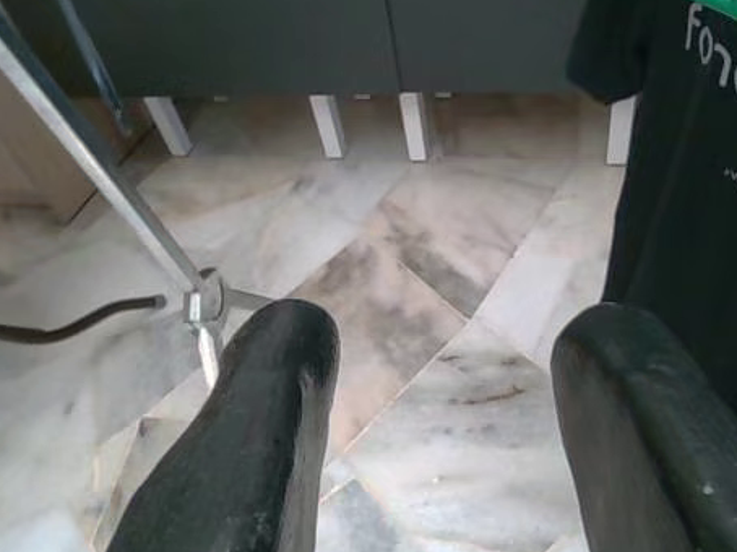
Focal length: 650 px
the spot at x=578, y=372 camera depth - 3.7 inches.
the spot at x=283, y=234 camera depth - 50.6 inches.
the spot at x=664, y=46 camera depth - 20.4 inches.
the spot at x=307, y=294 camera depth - 45.5 inches.
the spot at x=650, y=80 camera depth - 21.6 inches.
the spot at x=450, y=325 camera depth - 41.3 inches.
